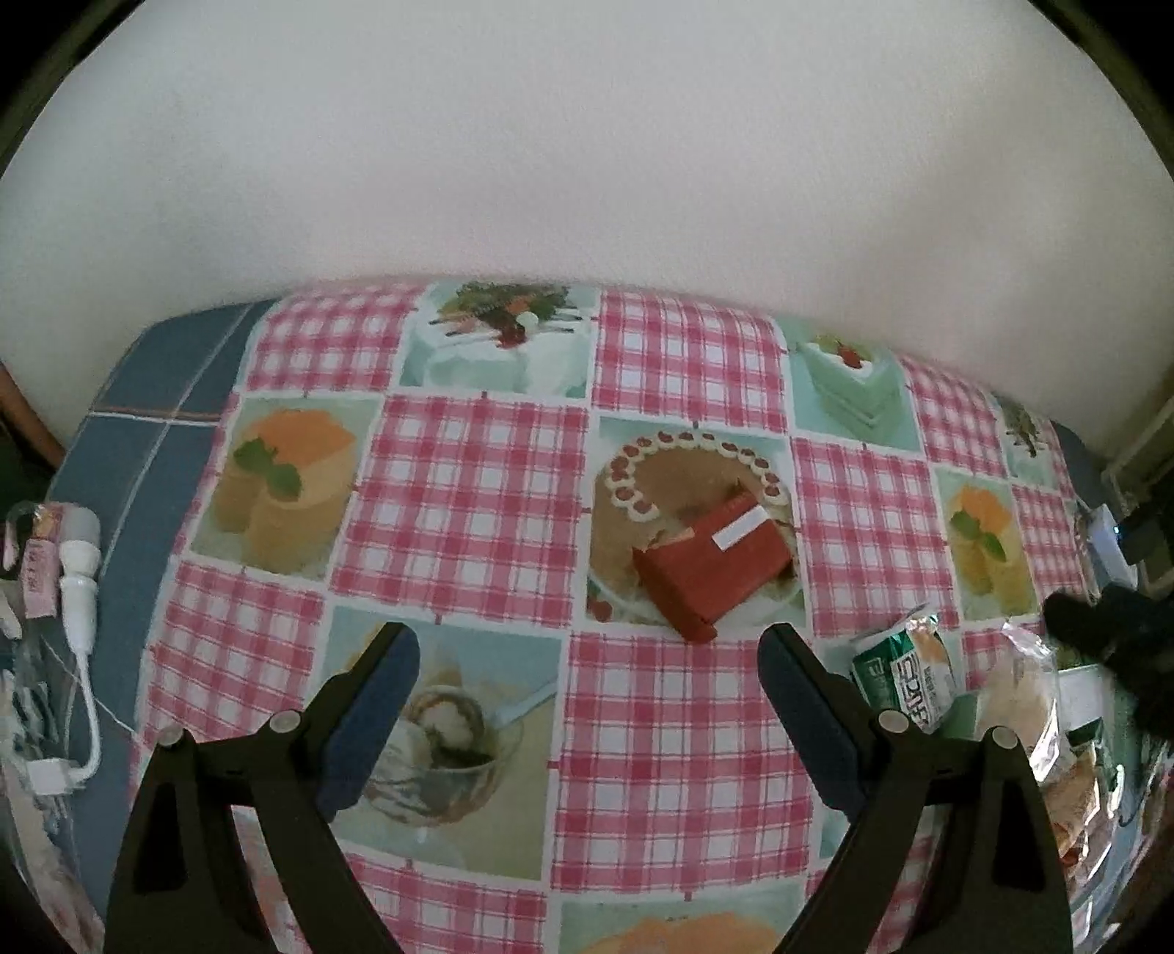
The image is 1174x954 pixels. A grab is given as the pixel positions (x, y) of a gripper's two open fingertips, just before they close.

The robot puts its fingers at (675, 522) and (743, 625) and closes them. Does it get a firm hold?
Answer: Yes

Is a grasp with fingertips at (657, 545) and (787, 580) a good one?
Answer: No

